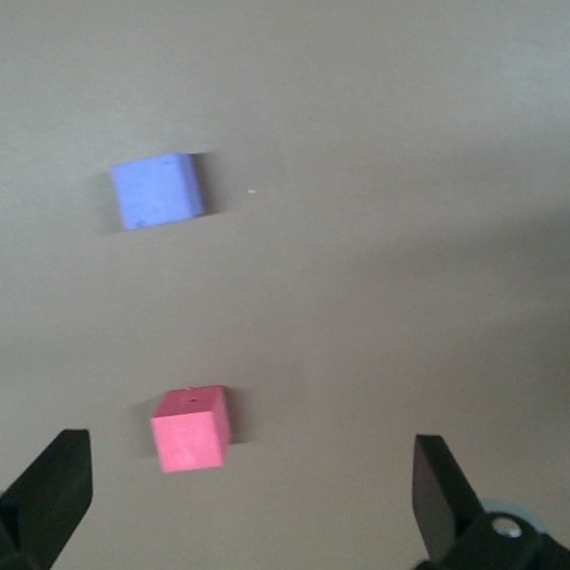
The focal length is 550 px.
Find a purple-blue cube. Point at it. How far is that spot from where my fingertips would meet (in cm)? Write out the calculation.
Where the fingertips would meet: at (253, 465), depth ~ 16.4 cm
Purple-blue cube: at (157, 191), depth ~ 48.3 cm
Ahead = object depth - fingertip depth = 48.3 - 16.4 = 31.9 cm
Right of the fingertips ~ -10.5 cm
Down from the fingertips ~ -12.2 cm
Straight-line distance = sqrt(ahead**2 + right**2 + down**2) = sqrt(31.9**2 + (-10.5)**2 + (-12.2)**2) = 35.7 cm
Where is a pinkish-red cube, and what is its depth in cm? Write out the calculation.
Location: (191, 429)
Edges: (186, 388), (197, 470)
Apparent span = sqrt((197 - 186)**2 + (470 - 388)**2) = 83 px
Real span ~ 8.3 cm
Distance from the camera = focal length * real span / apparent span = 550 * 8.3 / 83 = 55.0 cm
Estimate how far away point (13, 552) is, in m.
0.10
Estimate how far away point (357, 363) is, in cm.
57.0
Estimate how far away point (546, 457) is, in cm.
58.5
